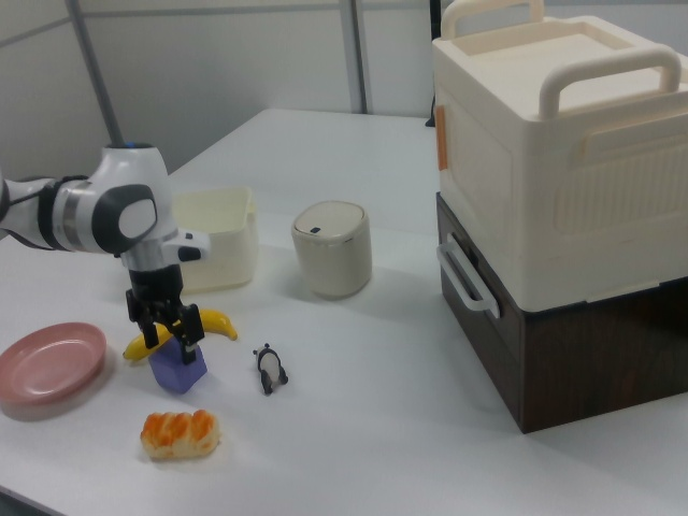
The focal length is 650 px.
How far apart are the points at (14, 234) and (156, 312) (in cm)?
23.1
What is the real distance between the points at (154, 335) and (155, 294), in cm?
13.5
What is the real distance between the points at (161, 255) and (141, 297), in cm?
8.0
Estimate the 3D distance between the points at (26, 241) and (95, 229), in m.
0.127
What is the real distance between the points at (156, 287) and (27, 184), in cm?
22.6
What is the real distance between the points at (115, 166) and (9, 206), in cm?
13.9
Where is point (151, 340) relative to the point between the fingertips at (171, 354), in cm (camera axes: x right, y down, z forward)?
-3.8, -2.1, 1.7
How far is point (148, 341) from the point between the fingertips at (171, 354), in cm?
4.7
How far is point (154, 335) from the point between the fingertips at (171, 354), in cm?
4.8
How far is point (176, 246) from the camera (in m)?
0.951
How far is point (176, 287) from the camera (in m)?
0.992
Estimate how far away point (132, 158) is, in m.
0.882
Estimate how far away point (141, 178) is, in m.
0.889
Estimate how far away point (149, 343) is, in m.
1.074
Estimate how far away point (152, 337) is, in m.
1.075
